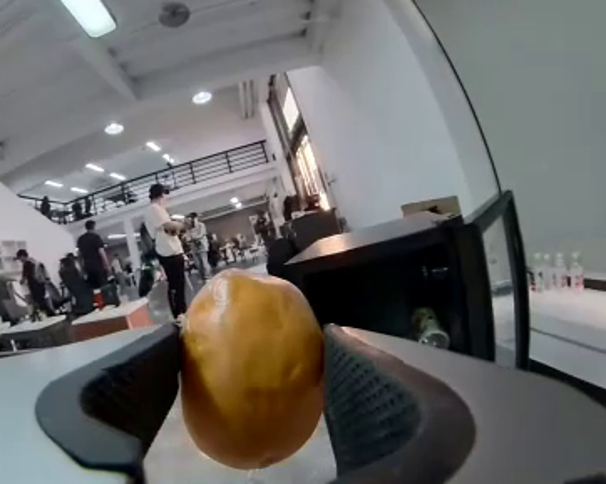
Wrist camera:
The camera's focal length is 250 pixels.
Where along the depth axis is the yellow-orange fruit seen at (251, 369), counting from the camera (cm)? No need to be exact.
9

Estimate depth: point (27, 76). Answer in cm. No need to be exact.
104

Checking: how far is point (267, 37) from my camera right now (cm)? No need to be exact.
216

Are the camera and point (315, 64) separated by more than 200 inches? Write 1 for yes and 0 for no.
0

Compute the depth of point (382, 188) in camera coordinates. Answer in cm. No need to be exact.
236

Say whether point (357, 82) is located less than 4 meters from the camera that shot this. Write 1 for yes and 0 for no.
1

